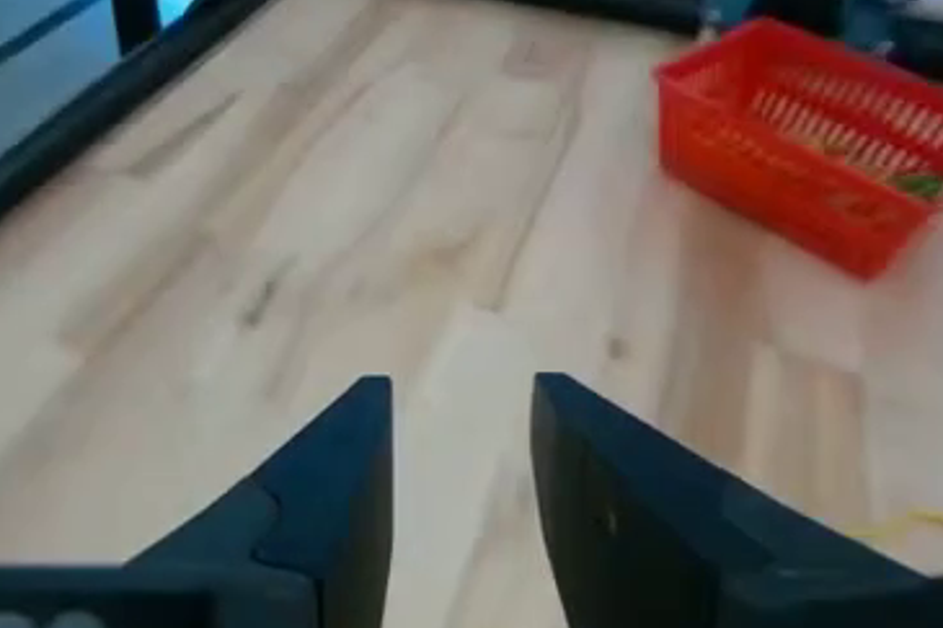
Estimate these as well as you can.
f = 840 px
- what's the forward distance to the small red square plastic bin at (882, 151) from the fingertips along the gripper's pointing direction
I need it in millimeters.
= 355
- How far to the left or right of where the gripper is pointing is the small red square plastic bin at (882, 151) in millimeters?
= right: 255
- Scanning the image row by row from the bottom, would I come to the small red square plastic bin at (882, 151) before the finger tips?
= no
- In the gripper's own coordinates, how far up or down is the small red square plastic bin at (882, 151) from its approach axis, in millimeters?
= down: 40
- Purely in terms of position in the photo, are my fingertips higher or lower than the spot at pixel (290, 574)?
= higher
